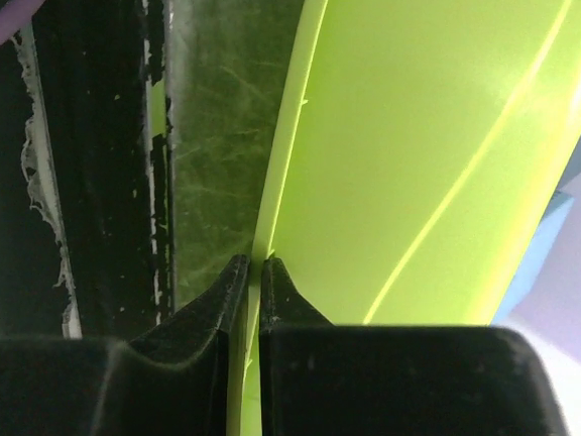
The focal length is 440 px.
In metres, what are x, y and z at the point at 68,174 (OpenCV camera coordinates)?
(-0.106, -0.021, 0.203)

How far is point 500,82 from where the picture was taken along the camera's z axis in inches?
7.75

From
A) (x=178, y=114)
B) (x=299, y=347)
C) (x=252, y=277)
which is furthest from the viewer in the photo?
(x=178, y=114)

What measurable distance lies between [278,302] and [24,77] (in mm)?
148

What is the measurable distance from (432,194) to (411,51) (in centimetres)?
6.3

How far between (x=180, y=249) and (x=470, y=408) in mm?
263

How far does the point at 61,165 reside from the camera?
19.8cm

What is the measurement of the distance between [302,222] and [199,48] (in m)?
0.11

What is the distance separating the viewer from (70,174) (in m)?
0.20

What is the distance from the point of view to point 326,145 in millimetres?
176

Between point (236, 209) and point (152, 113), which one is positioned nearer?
point (152, 113)

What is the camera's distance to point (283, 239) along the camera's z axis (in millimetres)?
178

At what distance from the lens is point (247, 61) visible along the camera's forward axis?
24.9 cm

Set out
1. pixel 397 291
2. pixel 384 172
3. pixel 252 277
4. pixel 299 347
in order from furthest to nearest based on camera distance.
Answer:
1. pixel 397 291
2. pixel 384 172
3. pixel 252 277
4. pixel 299 347

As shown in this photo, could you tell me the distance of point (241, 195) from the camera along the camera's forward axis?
0.968 feet

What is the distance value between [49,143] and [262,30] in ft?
0.43

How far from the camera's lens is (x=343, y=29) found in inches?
6.60

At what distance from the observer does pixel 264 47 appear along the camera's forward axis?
0.828ft

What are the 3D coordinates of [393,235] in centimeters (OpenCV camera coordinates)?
(4.7, 0.8, 20.1)

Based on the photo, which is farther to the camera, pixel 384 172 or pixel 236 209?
pixel 236 209

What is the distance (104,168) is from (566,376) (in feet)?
2.45

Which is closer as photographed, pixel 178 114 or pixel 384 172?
pixel 384 172

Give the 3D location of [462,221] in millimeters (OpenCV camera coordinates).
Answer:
(82, 2, 211)
